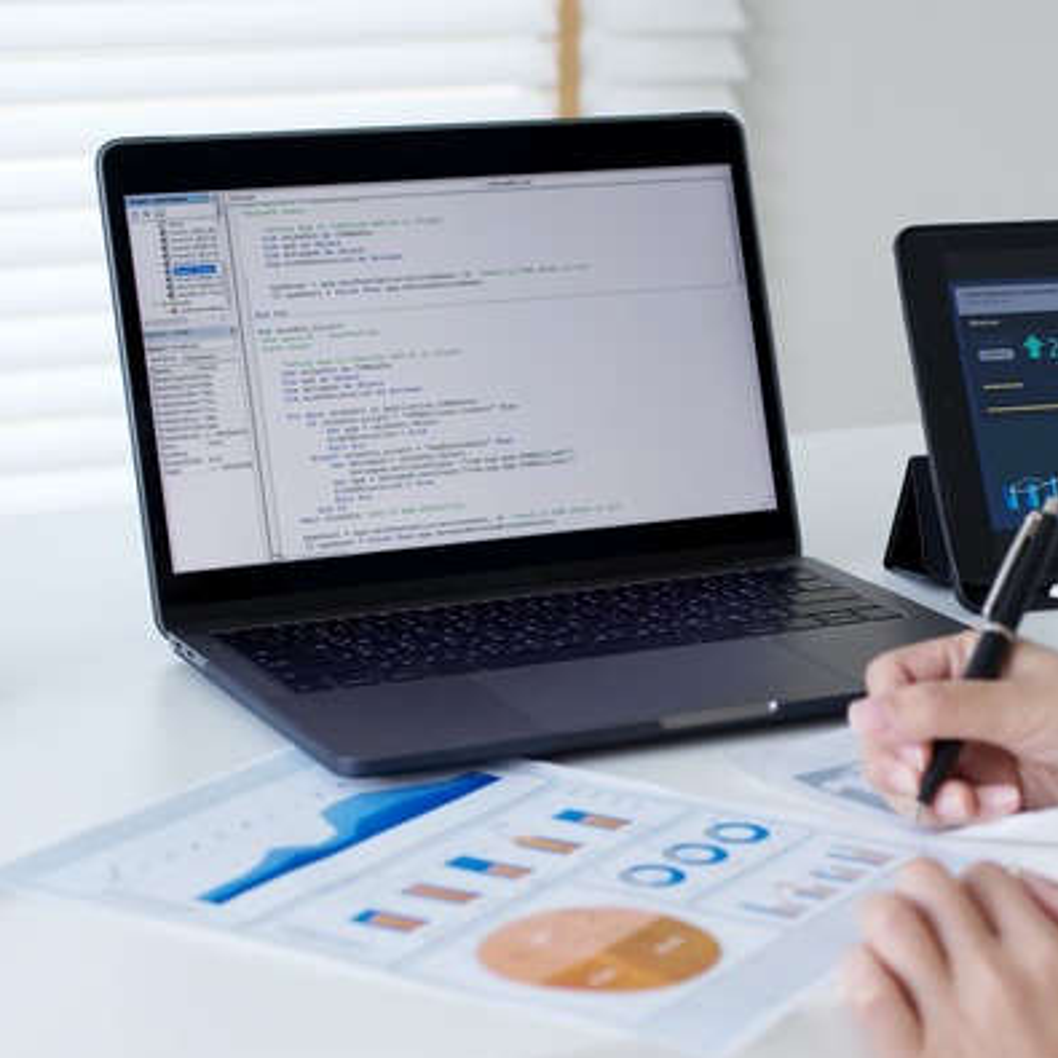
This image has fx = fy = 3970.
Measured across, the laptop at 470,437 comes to 0.29m.
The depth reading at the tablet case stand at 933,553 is 1.64m.
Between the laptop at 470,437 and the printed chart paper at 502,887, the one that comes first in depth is the printed chart paper.
